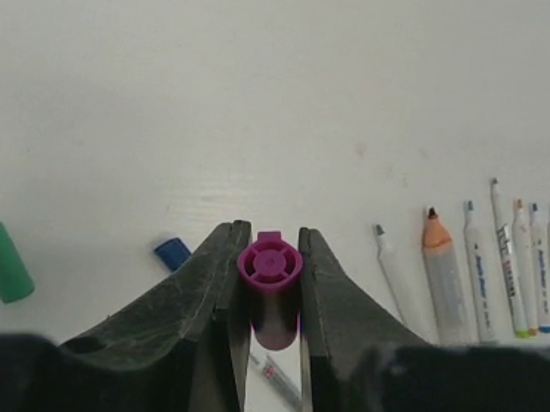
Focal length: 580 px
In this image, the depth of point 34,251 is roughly 0.239 m.
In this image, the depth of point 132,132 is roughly 0.268 m.
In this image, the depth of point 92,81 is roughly 0.257 m.
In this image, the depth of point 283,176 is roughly 0.324 m.
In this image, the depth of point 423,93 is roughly 0.408 m.
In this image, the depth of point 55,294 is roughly 0.244 m.
